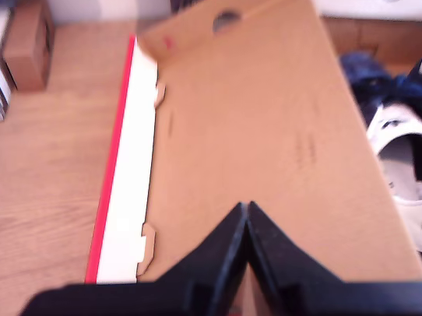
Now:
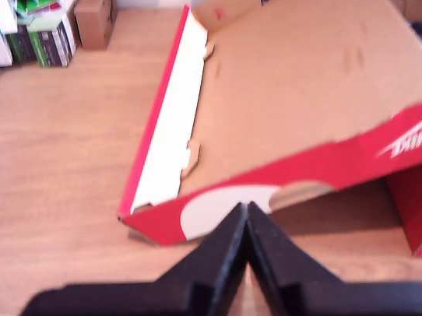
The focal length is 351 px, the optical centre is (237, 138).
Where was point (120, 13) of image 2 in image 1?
[58, 33]
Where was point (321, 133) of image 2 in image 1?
hidden
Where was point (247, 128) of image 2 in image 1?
[202, 220]
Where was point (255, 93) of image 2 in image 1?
[210, 171]
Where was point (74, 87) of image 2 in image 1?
[13, 150]
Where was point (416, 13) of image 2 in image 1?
[372, 38]
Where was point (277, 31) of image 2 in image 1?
[230, 84]
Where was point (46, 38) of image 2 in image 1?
out of view
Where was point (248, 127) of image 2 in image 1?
[204, 220]
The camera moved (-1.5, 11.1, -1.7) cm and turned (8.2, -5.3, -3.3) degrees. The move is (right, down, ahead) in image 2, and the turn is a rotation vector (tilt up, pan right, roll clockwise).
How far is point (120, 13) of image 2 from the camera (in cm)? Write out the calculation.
Match in image 1: (58, 33)
Lens distortion: small
Without the rotation = (58, 33) rotated by (-8.2, 5.3, 3.3) degrees = (107, 80)
Shift in y = 80 - 13 = 67 px
Pixels from centre = 80 - 138 = -58 px
Depth = (focal length × move down - pixels from centre × move ahead) / shift = (351 × 11.1 - (-58) × (-1.7)) / 67 = (3896.1 - 98.6) / 67 = 3797.5 / 67 = 56.7 cm
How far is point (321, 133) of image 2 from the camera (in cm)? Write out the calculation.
Match in image 1: hidden, so can't triangulate
Depth by eye ≈ 23.1 cm
